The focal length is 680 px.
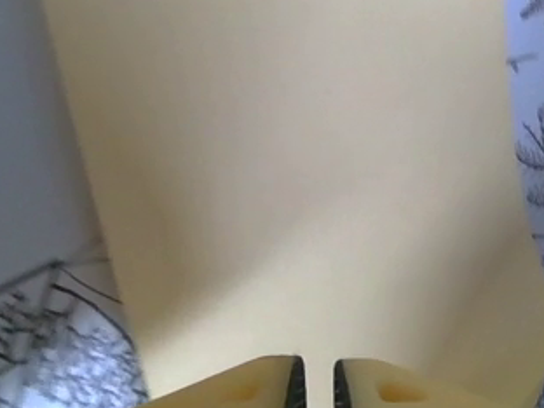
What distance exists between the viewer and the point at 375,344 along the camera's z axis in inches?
5.73

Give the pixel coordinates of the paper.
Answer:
(285, 68)

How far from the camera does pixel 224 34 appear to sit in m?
0.106

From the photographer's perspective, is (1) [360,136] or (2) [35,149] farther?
(1) [360,136]

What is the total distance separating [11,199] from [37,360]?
25 millimetres

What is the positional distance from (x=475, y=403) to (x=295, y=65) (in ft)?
0.207

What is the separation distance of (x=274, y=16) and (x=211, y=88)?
0.016m

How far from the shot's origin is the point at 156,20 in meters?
0.099

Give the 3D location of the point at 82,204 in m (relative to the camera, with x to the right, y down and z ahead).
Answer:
(-0.027, 0.000, 0.100)

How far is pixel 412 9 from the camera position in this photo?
0.419 ft

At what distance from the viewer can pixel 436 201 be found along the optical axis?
5.74 inches

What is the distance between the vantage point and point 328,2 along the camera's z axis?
0.381 feet

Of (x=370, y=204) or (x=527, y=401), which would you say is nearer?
(x=370, y=204)

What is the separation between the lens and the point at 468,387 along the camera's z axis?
17.0cm

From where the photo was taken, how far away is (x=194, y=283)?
0.377 feet

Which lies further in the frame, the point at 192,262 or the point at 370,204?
the point at 370,204

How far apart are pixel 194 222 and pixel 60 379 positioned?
30 millimetres

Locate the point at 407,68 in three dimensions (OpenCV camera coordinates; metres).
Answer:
(0.027, -0.027, 0.131)
